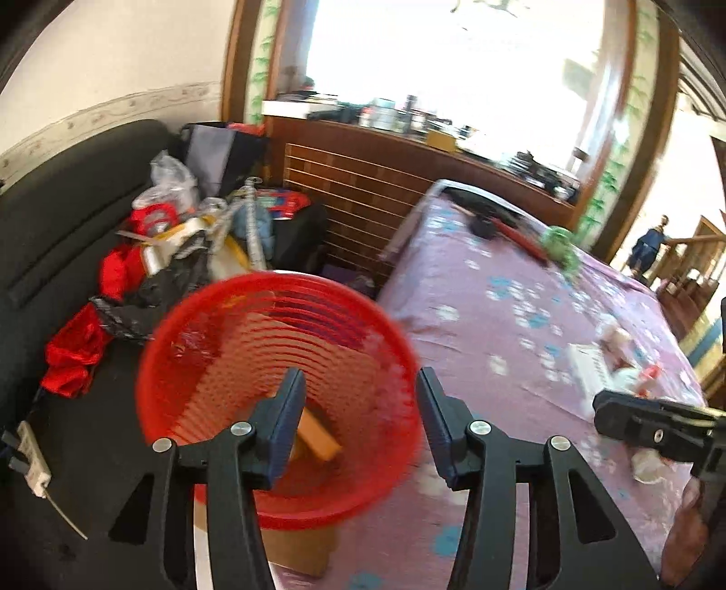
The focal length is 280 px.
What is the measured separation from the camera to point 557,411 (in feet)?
0.760

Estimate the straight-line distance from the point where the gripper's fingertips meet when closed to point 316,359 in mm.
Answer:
142

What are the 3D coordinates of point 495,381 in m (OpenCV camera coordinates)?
(0.135, 0.080, 0.249)

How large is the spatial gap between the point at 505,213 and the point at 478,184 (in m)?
0.272

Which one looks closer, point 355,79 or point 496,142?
point 496,142

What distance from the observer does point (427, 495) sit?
160 mm

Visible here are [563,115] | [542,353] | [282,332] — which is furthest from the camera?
[563,115]

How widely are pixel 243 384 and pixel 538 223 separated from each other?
72.6cm

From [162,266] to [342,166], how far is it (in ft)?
2.196

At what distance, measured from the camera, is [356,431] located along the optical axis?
22.0 cm

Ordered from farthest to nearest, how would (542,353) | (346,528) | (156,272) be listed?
(156,272) → (542,353) → (346,528)

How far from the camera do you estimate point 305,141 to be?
89.3 centimetres

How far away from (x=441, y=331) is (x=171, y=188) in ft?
2.716

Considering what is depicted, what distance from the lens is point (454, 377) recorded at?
243mm

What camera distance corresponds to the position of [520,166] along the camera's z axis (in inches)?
29.81

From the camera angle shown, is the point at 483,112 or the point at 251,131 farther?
the point at 251,131

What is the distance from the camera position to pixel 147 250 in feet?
1.893

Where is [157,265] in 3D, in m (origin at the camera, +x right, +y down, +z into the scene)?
(-0.515, -0.093, 0.563)

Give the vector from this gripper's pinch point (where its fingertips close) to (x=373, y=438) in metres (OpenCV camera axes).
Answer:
(0.010, 0.074, 0.074)

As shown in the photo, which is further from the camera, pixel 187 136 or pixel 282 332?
pixel 187 136

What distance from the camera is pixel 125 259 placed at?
591 millimetres

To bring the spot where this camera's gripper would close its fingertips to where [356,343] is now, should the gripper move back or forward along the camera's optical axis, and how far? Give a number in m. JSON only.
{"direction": "forward", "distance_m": 0.122}

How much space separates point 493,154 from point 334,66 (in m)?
0.730

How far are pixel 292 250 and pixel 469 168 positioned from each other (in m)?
0.617

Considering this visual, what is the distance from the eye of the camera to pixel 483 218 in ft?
1.699

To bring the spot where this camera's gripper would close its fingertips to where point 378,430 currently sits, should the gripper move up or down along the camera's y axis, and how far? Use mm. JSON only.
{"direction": "down", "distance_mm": 68}

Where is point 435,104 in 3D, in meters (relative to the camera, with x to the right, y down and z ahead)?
(0.272, -0.718, 0.803)
